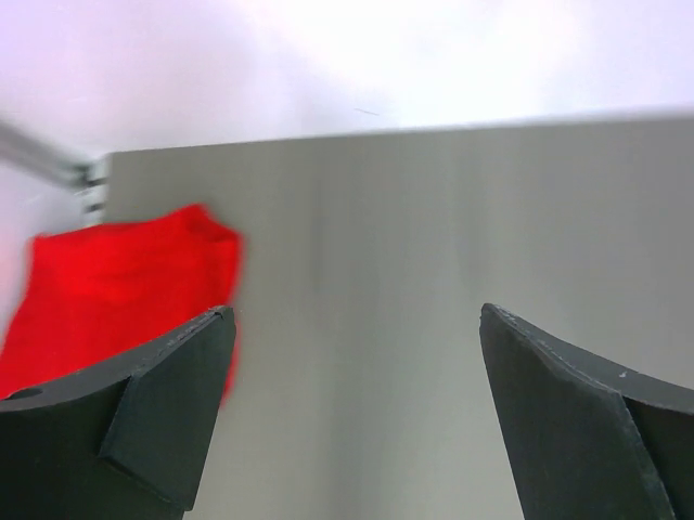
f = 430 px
Question: Determine whether the folded bright red t-shirt located at (x=108, y=287) is within 79 centimetres of the end-effector fingertips.
Answer: Yep.

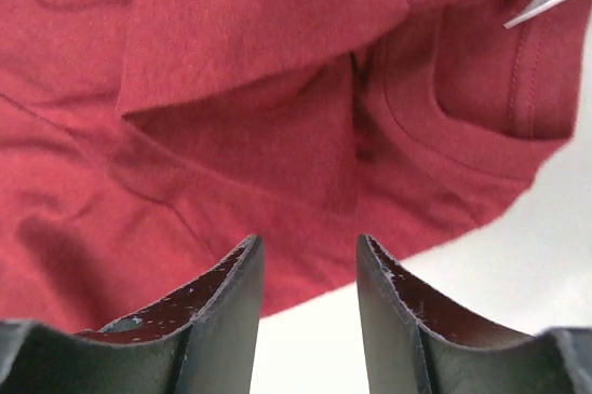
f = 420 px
Question: Determine whether the ribbed collar located at (x=459, y=131) is within 16 centimetres of the end-effector fingertips.
Answer: Yep.

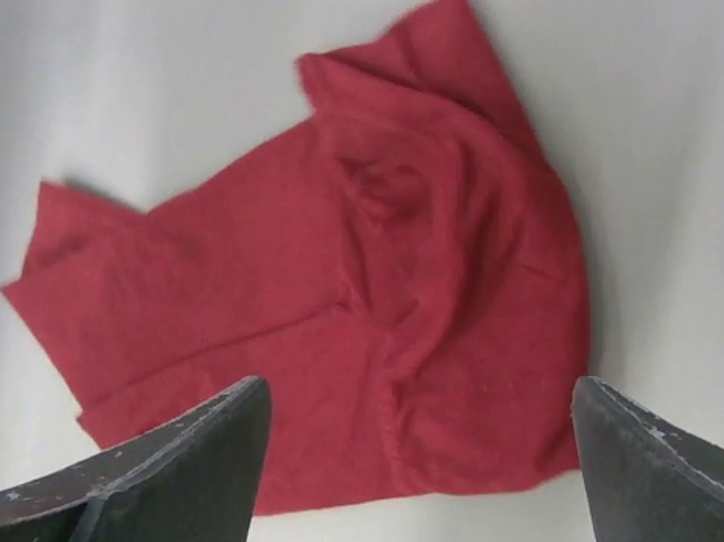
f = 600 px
Question: Determine whether the dark maroon t-shirt located at (x=360, y=326) is within 30 centimetres of the end-effector fingertips.
Answer: Yep.

